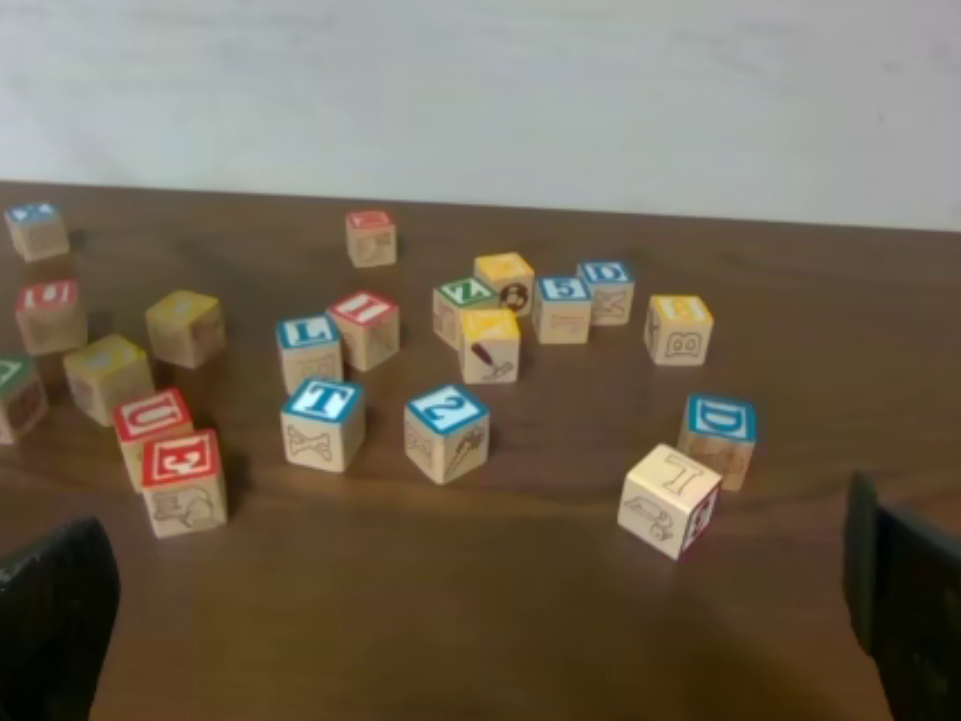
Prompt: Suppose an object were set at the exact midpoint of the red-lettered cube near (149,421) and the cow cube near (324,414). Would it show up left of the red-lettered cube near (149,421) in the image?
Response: no

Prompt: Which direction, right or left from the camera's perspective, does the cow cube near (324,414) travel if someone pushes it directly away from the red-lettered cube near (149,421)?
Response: right

